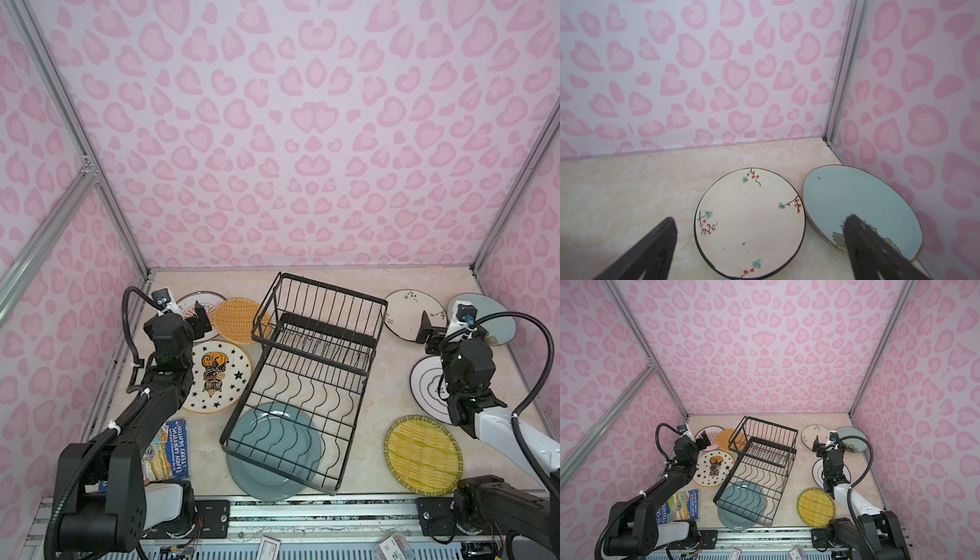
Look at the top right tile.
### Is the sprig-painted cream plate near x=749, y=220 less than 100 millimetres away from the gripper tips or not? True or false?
false

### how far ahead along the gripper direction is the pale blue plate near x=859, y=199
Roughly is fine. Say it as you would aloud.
one hundred ninety-one millimetres

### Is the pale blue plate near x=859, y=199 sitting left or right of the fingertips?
right

